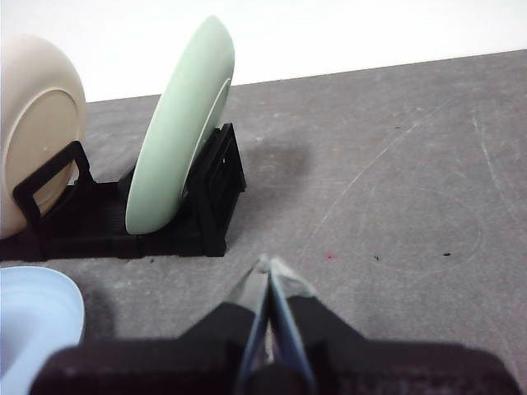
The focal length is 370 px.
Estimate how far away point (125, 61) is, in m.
0.774
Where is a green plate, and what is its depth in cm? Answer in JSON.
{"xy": [177, 123], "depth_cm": 24.2}
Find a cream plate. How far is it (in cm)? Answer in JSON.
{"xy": [38, 123], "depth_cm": 33.0}
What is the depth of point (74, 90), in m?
0.376
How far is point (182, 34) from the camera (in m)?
0.731
